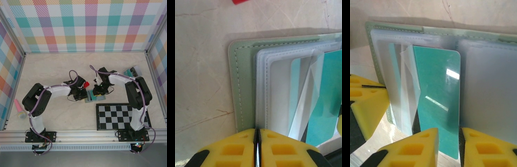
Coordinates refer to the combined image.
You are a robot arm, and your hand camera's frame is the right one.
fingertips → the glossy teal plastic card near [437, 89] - 3.2 cm
